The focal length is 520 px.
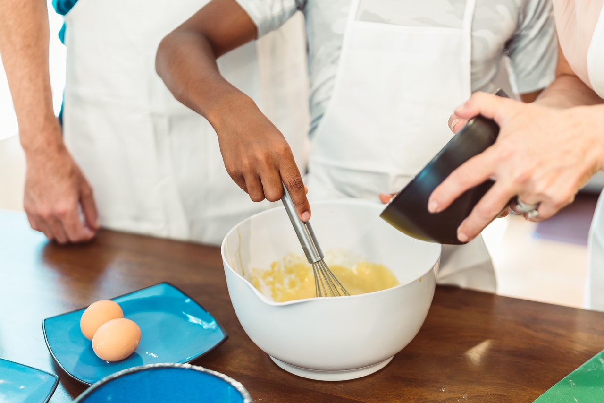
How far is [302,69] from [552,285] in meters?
1.62

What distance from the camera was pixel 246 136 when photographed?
753 millimetres

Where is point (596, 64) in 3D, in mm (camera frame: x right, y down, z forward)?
(460, -213, 809)

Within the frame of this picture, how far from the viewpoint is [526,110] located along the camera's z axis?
561mm

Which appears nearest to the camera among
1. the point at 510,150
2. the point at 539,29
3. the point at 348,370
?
the point at 510,150

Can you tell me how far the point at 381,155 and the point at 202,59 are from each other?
413 mm

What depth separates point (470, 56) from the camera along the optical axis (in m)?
1.00

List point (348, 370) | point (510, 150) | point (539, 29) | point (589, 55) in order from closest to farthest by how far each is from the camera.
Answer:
point (510, 150), point (348, 370), point (589, 55), point (539, 29)

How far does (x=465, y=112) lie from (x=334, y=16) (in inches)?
22.1

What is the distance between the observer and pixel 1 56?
1069 mm

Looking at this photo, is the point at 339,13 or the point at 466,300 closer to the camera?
the point at 466,300

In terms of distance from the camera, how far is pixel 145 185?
4.44 feet

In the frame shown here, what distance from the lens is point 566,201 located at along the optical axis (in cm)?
57

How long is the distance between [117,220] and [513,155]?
1.10m

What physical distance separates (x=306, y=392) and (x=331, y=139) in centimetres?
60

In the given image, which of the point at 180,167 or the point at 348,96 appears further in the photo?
the point at 180,167

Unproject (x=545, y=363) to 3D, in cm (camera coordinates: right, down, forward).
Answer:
(34, 22, 72)

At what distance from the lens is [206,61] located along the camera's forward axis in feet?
3.06

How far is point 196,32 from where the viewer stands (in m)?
1.01

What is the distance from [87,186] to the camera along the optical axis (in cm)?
118

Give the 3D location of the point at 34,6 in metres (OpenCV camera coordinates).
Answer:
(-0.54, -0.39, 1.04)

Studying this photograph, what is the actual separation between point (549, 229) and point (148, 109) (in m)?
2.40

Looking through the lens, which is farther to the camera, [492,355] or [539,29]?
[539,29]
